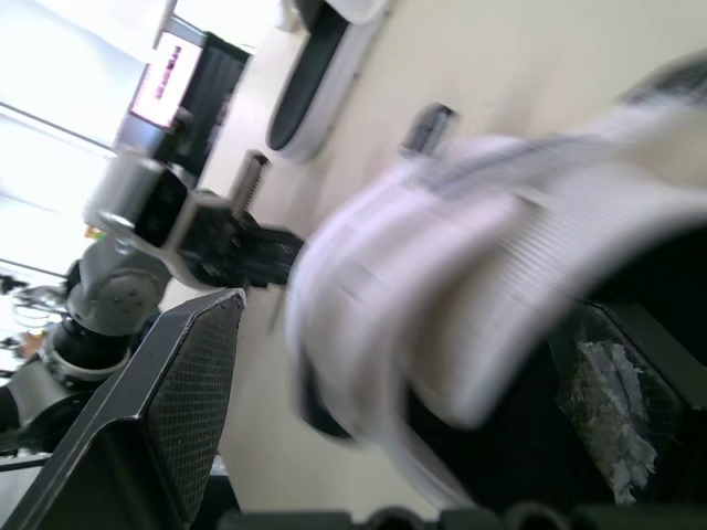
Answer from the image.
Question: Which is nearer to the camera, would you say: the surface at (413,210) or the surface at (115,176)?
Answer: The surface at (413,210)

Question: I want to know how far the surface at (577,427) is from the camera.
Answer: 8.4 centimeters

Question: Can you measure the surface at (106,399) to the surface at (548,216)?
Answer: 8.3 centimeters

